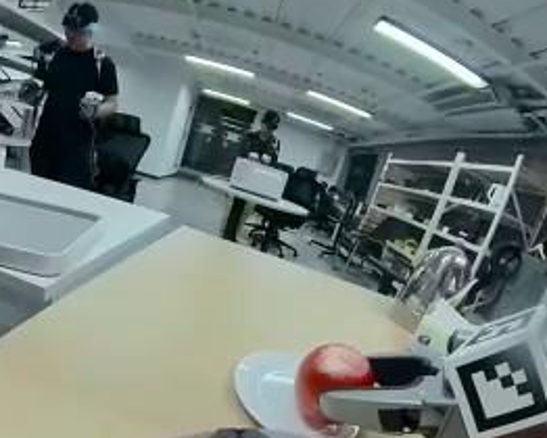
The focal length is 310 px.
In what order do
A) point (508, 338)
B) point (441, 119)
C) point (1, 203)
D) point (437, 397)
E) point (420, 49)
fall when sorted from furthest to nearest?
point (441, 119)
point (420, 49)
point (1, 203)
point (437, 397)
point (508, 338)

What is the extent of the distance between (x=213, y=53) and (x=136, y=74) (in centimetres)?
140.5

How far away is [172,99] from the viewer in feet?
17.368

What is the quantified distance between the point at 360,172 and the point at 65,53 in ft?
14.684

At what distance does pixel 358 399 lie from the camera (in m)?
0.226

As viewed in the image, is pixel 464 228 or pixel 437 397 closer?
pixel 437 397

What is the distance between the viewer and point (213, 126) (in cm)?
536.1

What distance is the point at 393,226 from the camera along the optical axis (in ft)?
12.953

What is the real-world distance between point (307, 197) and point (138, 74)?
3.734 meters

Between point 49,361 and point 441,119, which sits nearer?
point 49,361

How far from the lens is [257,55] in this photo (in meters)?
4.953

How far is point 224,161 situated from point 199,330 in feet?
16.981

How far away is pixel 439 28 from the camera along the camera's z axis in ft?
8.996

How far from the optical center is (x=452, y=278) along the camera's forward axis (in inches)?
26.26

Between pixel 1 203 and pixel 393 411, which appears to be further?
pixel 1 203

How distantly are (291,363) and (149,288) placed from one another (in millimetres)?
243

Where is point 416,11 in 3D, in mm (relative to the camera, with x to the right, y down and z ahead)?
(1315, -1915, 2636)

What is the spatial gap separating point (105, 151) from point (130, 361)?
8.330ft

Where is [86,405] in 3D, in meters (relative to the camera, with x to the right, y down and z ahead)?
(-0.157, 0.154, 0.206)

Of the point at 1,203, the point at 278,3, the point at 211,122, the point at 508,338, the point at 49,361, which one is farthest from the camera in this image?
the point at 211,122

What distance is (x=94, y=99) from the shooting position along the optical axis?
4.809 feet

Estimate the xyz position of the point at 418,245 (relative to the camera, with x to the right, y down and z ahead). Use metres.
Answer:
(1.883, 0.295, 3.980)

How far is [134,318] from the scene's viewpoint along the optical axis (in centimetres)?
36.0
